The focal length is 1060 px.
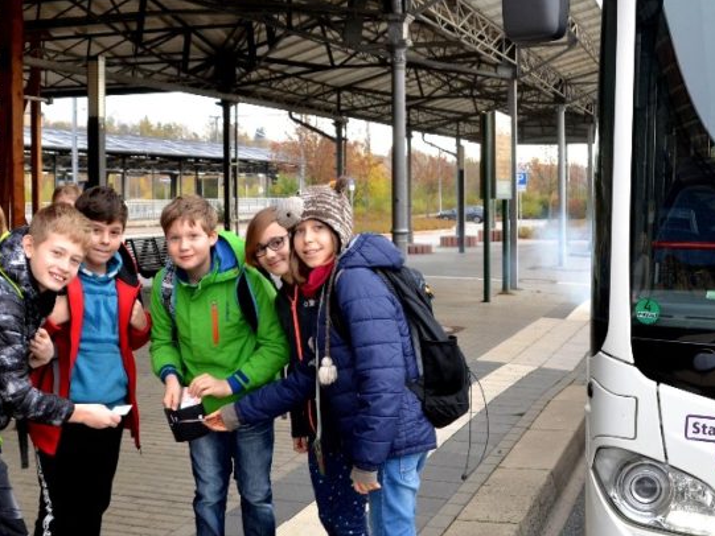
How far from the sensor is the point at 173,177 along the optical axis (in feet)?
159

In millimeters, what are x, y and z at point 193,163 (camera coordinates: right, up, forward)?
(-6542, 4201, 42819)

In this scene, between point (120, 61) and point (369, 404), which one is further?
point (120, 61)

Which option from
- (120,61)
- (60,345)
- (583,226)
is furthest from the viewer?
(583,226)

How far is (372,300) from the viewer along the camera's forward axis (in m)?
3.21

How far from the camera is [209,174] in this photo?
53.3m

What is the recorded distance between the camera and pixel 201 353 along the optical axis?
389cm

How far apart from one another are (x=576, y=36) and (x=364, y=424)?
16472mm

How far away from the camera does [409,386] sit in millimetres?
3298

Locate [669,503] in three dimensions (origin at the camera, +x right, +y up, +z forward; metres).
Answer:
(1.01, -0.77, 3.40)

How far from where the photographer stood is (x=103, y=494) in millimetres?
3919

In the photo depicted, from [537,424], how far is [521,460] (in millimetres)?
1076

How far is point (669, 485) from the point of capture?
339 cm

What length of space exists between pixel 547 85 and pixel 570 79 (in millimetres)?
2142

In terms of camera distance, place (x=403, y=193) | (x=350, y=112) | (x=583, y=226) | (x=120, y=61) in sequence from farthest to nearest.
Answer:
(x=583, y=226) > (x=350, y=112) > (x=120, y=61) > (x=403, y=193)

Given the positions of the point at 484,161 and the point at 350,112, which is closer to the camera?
the point at 484,161

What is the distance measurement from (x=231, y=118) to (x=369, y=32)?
5.57 metres

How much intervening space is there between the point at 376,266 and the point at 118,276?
115 centimetres

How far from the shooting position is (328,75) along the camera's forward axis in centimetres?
2381

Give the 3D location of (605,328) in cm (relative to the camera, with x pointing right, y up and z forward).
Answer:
(85, -20, 359)

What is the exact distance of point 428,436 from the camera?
335 centimetres

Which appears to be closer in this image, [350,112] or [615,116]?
[615,116]

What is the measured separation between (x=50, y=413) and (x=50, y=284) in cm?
42
